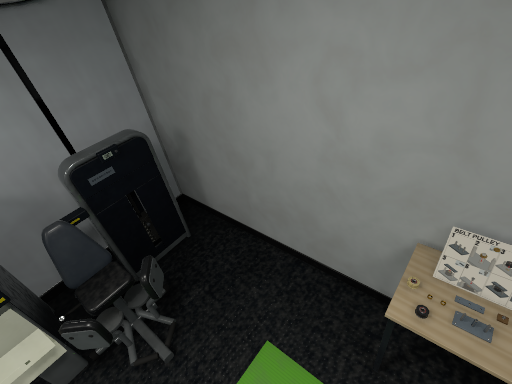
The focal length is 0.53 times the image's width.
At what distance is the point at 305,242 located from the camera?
2.488 meters

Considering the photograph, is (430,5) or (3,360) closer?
(430,5)

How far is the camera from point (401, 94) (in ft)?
4.237

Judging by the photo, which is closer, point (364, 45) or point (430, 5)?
point (430, 5)

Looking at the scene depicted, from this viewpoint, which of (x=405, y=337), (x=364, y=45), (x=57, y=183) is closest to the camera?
(x=364, y=45)

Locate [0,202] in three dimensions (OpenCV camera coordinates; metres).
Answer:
(-2.006, 0.082, 2.168)

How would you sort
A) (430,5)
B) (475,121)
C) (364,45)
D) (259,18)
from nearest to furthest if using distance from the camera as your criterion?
1. (430,5)
2. (475,121)
3. (364,45)
4. (259,18)

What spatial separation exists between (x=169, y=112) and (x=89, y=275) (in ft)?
5.232

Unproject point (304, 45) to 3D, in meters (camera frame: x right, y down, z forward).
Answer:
(0.255, -0.772, 1.454)

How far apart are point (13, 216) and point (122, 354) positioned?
1.436 meters

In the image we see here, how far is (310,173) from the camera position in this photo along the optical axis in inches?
77.09

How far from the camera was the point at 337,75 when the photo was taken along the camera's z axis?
4.702ft

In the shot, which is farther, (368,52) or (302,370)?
(302,370)

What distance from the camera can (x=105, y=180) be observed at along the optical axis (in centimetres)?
219.3

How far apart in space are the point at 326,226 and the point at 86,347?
5.925 feet

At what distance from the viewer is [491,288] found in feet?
4.472

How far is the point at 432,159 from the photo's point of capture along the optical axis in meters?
1.370

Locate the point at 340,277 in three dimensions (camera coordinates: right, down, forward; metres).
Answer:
(0.744, 0.753, 2.431)

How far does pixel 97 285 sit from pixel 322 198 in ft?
5.863

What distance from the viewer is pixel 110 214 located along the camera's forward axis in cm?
232.6

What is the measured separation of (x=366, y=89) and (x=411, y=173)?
510mm

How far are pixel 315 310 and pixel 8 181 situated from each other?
8.718 feet

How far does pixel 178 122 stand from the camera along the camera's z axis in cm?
270.2
